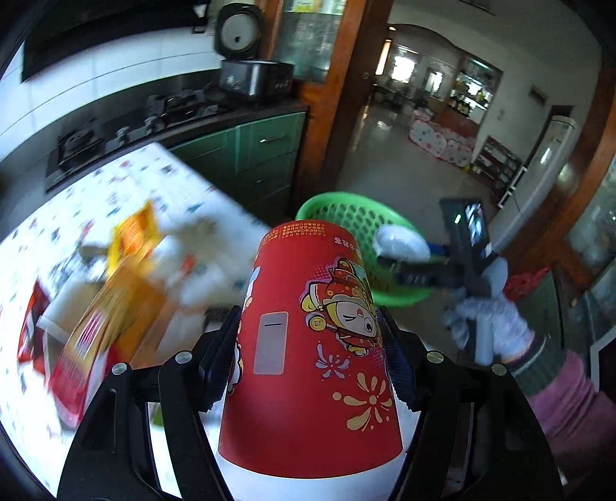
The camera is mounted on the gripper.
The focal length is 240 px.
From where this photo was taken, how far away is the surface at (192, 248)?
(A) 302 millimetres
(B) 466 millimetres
(A) 302 millimetres
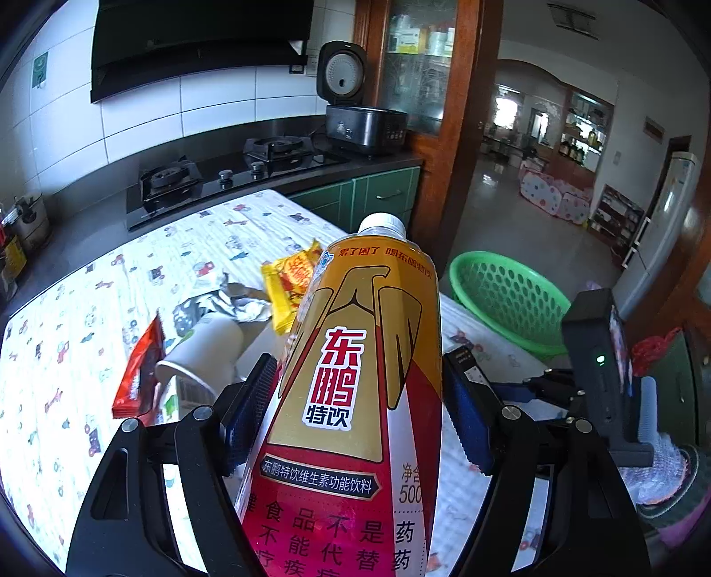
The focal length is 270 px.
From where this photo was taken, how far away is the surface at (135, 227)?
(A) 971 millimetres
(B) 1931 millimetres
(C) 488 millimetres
(C) 488 millimetres
